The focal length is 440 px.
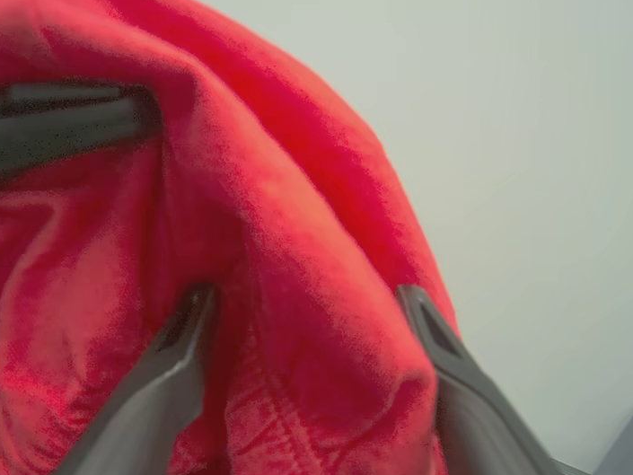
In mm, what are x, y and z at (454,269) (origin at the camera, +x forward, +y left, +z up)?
(609, -189, -45)

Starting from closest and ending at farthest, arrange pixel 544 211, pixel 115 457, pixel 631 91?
pixel 115 457 → pixel 631 91 → pixel 544 211

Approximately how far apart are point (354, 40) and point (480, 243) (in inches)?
12.23

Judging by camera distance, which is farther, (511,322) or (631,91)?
(511,322)

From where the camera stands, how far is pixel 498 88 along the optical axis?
52.8 cm

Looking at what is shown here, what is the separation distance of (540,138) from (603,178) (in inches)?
3.20

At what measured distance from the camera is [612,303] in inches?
21.37

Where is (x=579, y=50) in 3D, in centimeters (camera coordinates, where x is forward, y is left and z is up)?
(48.6, -28.1, 20.0)

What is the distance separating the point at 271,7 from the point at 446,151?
1.005ft

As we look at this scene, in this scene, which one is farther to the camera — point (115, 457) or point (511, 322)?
point (511, 322)

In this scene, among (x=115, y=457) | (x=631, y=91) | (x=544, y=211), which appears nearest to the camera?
(x=115, y=457)

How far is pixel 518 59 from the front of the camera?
511 millimetres

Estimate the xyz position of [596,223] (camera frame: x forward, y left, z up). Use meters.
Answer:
(0.527, -0.327, 0.016)

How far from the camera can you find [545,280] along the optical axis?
567 millimetres

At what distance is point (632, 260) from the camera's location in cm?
52.1

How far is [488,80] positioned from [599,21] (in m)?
0.117

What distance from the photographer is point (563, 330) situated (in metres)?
0.575

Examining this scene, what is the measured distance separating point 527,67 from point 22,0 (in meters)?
0.548

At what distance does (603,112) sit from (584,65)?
0.055 meters

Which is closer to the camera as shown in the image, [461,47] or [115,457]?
[115,457]

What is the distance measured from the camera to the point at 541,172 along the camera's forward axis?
21.06 inches

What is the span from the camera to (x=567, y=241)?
0.544 metres

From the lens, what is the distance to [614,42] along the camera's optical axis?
0.471 m
